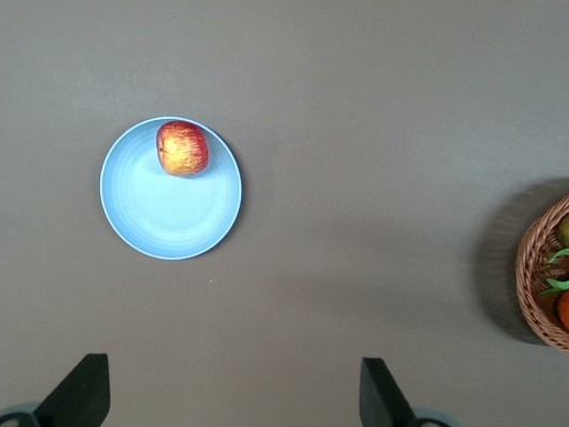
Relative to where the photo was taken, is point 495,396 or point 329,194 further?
point 495,396

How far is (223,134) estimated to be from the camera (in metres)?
0.606

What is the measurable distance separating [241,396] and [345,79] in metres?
0.497

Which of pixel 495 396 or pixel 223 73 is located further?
pixel 495 396

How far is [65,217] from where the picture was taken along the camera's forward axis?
0.615 meters

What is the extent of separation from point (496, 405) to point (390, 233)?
0.319 m

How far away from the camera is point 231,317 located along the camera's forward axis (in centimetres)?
63.8

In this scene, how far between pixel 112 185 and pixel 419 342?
509 millimetres

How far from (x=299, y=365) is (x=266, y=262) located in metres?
0.170

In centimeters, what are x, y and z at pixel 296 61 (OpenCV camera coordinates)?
(1.6, -21.2, 59.7)

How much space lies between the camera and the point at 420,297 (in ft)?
2.102

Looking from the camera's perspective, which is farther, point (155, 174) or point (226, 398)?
point (226, 398)

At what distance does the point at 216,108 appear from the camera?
60.1cm

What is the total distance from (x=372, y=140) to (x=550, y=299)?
33.7 centimetres

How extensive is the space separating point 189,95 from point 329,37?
209 millimetres

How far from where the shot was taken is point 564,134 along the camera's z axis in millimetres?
617

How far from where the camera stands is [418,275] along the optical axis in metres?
0.637

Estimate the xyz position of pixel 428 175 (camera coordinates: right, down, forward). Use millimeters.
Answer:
(205, -54, 619)

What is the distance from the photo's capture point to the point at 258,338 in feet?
2.109

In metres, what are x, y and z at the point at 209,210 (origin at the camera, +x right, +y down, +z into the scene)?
(-0.108, -0.004, 0.611)

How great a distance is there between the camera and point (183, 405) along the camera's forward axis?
654 mm
